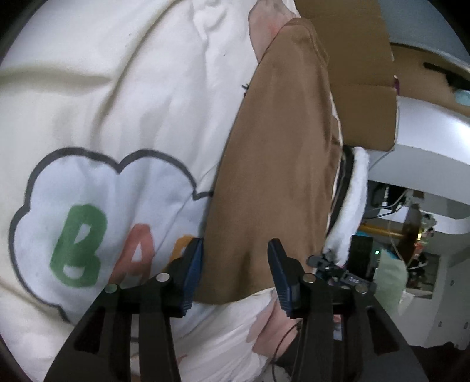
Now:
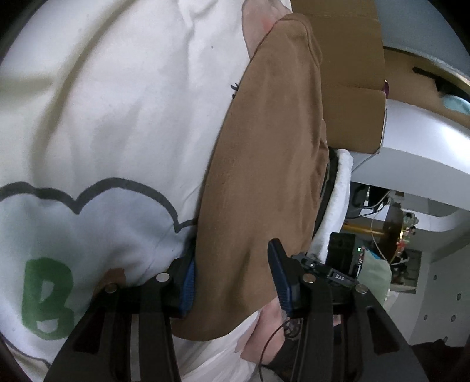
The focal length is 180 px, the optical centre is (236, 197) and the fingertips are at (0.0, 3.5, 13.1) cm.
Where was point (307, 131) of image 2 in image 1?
[317, 127]
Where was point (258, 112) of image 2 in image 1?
[268, 107]
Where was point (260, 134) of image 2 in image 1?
[271, 125]
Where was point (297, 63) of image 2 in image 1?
[303, 64]
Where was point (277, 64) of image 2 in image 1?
[283, 66]
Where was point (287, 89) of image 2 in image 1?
[293, 88]
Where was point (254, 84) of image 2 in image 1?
[262, 84]
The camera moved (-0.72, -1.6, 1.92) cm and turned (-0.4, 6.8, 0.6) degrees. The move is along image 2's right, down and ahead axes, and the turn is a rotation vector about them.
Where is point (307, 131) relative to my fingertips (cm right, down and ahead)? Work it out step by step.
In image 1: (317, 127)
Lens distortion: too large to triangulate
Depth by eye ~ 20.7 cm
Right of the camera ~ 9.0 cm
Down from the camera ~ -8.4 cm
From the fingertips = (right, down, depth) - fingertips = (9.0, -8.4, 20.7) - (0.0, 3.5, 13.1) = (9.0, -11.9, 7.6) cm
Between the fingers? no
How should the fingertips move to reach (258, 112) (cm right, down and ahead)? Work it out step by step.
In image 1: (268, 107)
Lens distortion: too large to triangulate
Depth by eye ~ 12.6 cm
Right of the camera ~ 1.6 cm
Down from the camera ~ -6.5 cm
From the fingertips = (right, down, depth) - fingertips = (1.6, -6.5, 12.6) - (0.0, 3.5, 13.1) = (1.6, -10.0, -0.5) cm
Between the fingers? no
